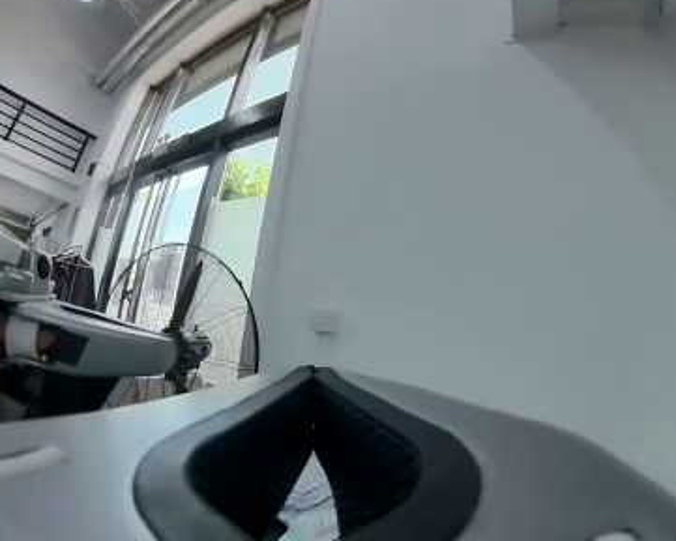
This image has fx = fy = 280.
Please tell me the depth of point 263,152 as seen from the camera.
1.75 m.
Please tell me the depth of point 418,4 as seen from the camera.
1.03 m.
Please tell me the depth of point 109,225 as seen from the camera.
2.82 m.
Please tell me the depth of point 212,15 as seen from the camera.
2.28 m.
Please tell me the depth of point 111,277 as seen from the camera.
2.53 m.
